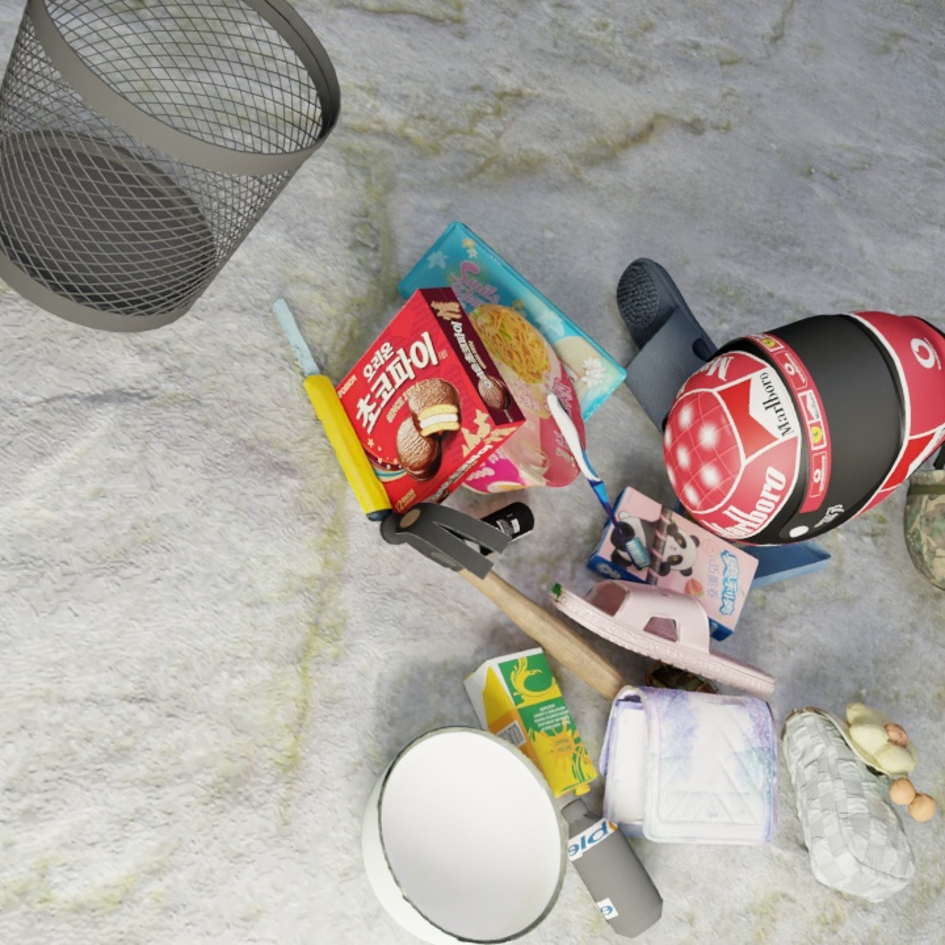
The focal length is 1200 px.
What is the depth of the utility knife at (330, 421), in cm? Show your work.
Edges: (276, 300), (382, 517)
Physical size across the view ≈ 20.9 cm
Apparent size = √((382 − 276)² + (517 − 300)²) = 242 px
Distance = focal length × physical size / apparent size = 1200 × 20.9 / 242 = 103.6 cm
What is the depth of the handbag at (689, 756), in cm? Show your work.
Edges: (599, 765), (778, 765)
Physical size across the view ≈ 15.3 cm
Apparent size = 778 − 599 = 179 px
Distance = focal length × physical size / apparent size = 1200 × 15.3 / 179 = 102.6 cm
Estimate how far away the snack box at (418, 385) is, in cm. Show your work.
Edges: (384, 328), (467, 475)
Physical size across the view ≈ 14.2 cm
Apparent size = √((467 − 384)² + (475 − 328)²) = 169 px
Distance = focal length × physical size / apparent size = 1200 × 14.2 / 169 = 100.8 cm
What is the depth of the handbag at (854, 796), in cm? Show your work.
Edges: (822, 710), (873, 902)
Physical size across the view ≈ 18.4 cm
Apparent size = √((873 − 822)² + (902 − 710)²) = 199 px
Distance = focal length × physical size / apparent size = 1200 × 18.4 / 199 = 111.0 cm
